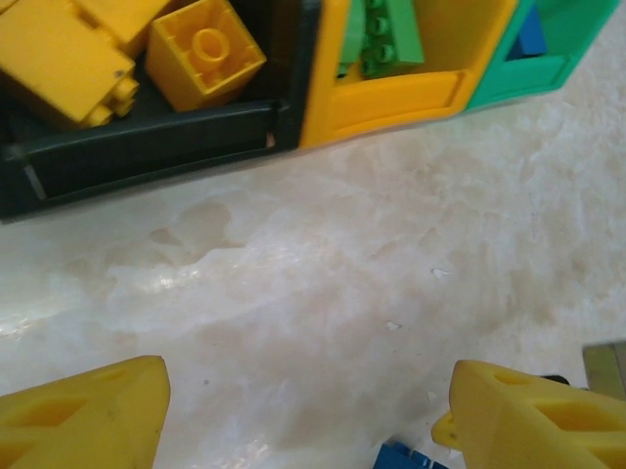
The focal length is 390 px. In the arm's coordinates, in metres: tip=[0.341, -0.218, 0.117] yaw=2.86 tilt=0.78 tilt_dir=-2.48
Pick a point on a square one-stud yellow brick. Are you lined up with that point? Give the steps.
Square one-stud yellow brick: pixel (205, 55)
Where the gripper would land if lowered straight down: (200, 337)
Offset right in the image ≈ -0.015 m
Offset up in the image ≈ 0.115 m
Image right, in the arm's axes = (cos(yaw), sin(yaw)) = (cos(2.86), sin(2.86)) = (-0.961, 0.278)
Image up, in the arm's axes = (-sin(yaw), cos(yaw)) = (-0.278, -0.961)
Move = offset right * image right + offset up * image up = -0.015 * (-0.961, 0.278) + 0.115 * (-0.278, -0.961) = (-0.018, -0.115) m
Goal = tip + move = (0.341, -0.218) + (-0.018, -0.115) = (0.323, -0.333) m
Length of the move = sqrt((-0.018)^2 + (-0.115)^2) = 0.116 m
Lined up (within 0.02 m)? 0.116 >= 0.02, so no
